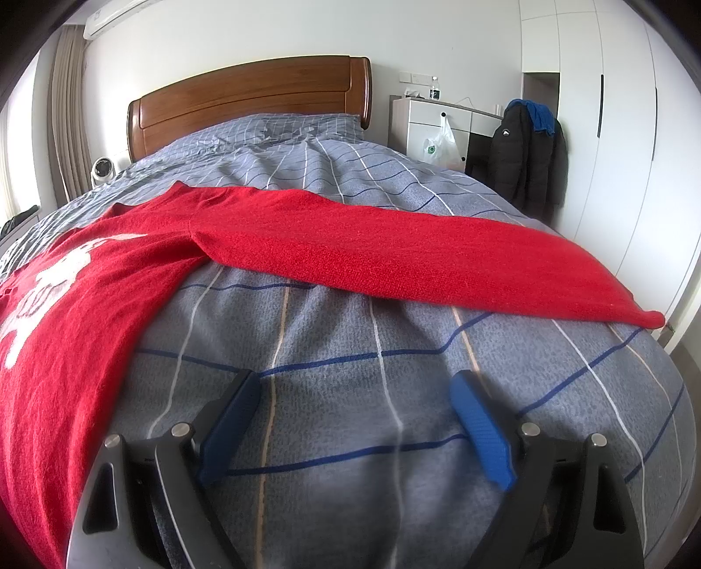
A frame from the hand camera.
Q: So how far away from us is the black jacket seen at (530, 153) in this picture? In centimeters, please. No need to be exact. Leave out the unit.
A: 125
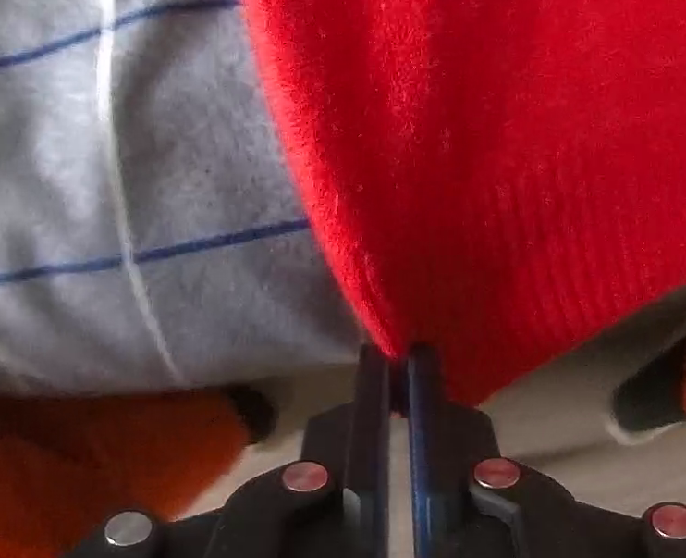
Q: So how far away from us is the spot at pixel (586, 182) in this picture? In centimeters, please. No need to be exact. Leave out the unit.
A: 11
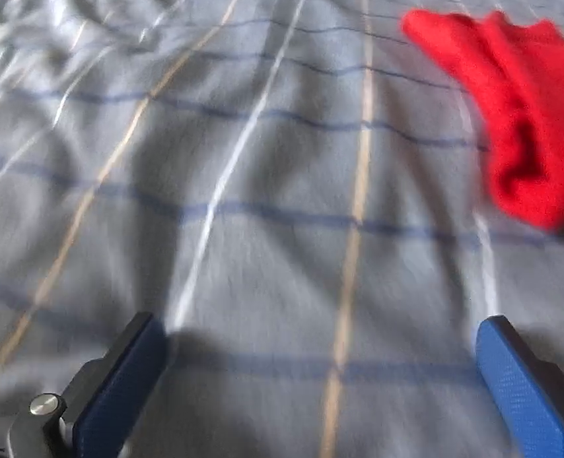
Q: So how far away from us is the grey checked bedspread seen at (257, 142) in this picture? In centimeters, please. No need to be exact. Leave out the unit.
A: 16
